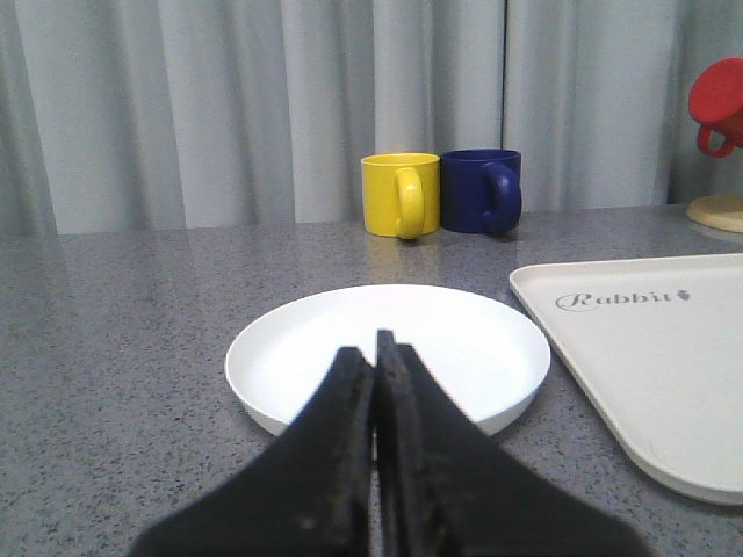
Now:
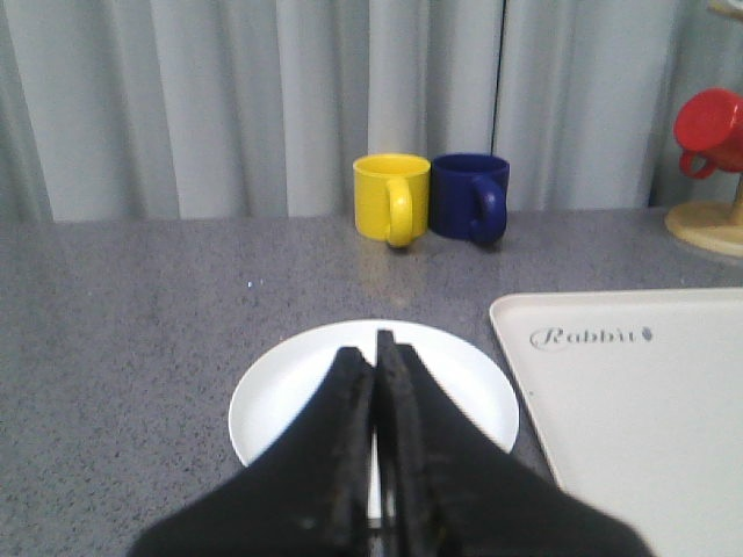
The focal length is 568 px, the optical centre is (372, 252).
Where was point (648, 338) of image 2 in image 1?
[685, 298]
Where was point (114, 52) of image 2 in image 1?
[123, 62]
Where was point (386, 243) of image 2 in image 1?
[396, 237]
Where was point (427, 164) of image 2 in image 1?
[436, 157]
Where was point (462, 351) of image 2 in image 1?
[483, 307]
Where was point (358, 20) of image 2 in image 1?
[363, 22]
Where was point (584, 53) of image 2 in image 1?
[590, 47]
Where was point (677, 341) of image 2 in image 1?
[717, 298]
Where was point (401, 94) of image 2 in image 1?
[407, 92]
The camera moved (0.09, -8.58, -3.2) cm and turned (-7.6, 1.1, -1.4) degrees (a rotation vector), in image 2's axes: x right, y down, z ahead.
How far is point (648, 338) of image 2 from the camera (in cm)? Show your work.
Match in image 1: (685, 298)
Lens distortion: small
With the camera's turn undone = (685, 298) rotated by (7.6, -1.1, 1.4) degrees = (670, 230)
Shift in y = 230 − 338 = -108 px
Pixels from centre = 230 − 252 = -22 px
Depth = (focal length × move down − pixels from centre × move ahead) ÷ shift = (568 × (-8.58) − (-22) × (-3.2)) ÷ (-108) = (-4873.44 − 70.4) ÷ (-108) = -4943.84 ÷ (-108) = 45.8 cm
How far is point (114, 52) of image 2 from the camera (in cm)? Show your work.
Match in image 1: (123, 62)
Lens distortion: small
With the camera's turn undone = (123, 62) rotated by (7.6, -1.1, 1.4) degrees = (101, -35)
Shift in y = -35 − 52 = -87 px
Pixels from centre = -35 − 252 = -287 px
Depth = (focal length × move down − pixels from centre × move ahead) ÷ shift = (568 × (-8.58) − (-287) × (-3.2)) ÷ (-87) = (-4873.44 − 918.4) ÷ (-87) = -5791.84 ÷ (-87) = 66.6 cm
